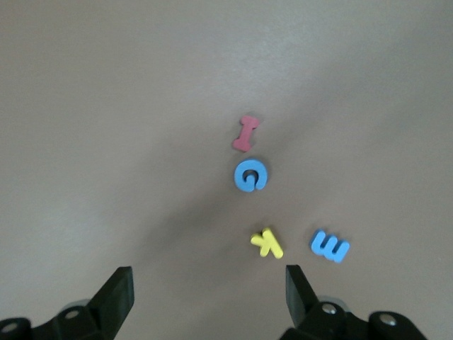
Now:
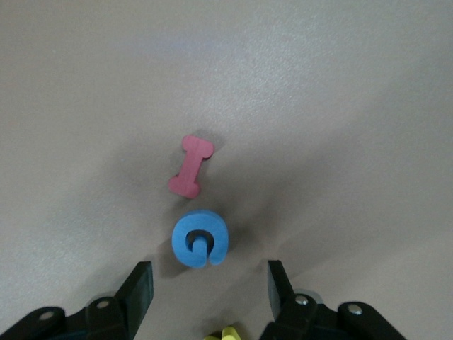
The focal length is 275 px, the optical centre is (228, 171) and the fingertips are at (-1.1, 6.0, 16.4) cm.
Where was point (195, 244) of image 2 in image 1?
[247, 178]
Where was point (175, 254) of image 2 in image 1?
[236, 183]
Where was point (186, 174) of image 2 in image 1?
[243, 138]
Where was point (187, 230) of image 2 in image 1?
[243, 170]
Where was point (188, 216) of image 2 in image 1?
[244, 161]
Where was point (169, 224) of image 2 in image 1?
[232, 167]
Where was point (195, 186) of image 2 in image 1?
[248, 144]
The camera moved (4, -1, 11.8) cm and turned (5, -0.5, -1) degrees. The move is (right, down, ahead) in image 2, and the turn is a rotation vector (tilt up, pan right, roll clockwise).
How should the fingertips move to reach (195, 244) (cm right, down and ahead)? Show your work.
Match in image 1: (247, 178)
Lens distortion: small
Corrected for the turn = (247, 178) rotated by (-5, 0.5, 1) degrees = (249, 202)
Parallax in x = 249 - 195 = 54 px
Pixels from centre = 249 - 228 = 21 px
Depth = (focal length * move right - pixels from centre * move ahead) / parallax = (275 * 4 - 21 * 11.8) / 54 = (1100 - 247.8) / 54 = 852.2 / 54 = 15.8 cm
Right of the camera = (x - centre x) * depth / focal length = (195 - 228) * 15.8 / 275 = -1.9 cm
Down from the camera = (y - centre y) * depth / focal length = (244 - 171) * 15.8 / 275 = 4.2 cm
Offset = (right, down, depth) - fingertips = (-1.9, 4.2, 15.8) - (-1.1, 6.0, 16.4) = (-0.8, -1.8, -0.6) cm
Is that point where the fingertips would close? maybe
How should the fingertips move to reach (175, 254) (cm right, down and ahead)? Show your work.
Match in image 1: (236, 183)
Lens distortion: small
Corrected for the turn = (236, 183) rotated by (-5, 0.5, 1) degrees = (238, 207)
Parallax in x = 238 - 175 = 63 px
Pixels from centre = 238 - 228 = 10 px
Depth = (focal length * move right - pixels from centre * move ahead) / parallax = (275 * 4 - 10 * 11.8) / 63 = (1100 - 118) / 63 = 982 / 63 = 15.6 cm
Right of the camera = (x - centre x) * depth / focal length = (175 - 228) * 15.6 / 275 = -3.0 cm
Down from the camera = (y - centre y) * depth / focal length = (254 - 171) * 15.6 / 275 = 4.7 cm
Offset = (right, down, depth) - fingertips = (-3.0, 4.7, 15.6) - (-1.1, 6.0, 16.4) = (-1.9, -1.3, -0.8) cm
Is that point where the fingertips would close? maybe
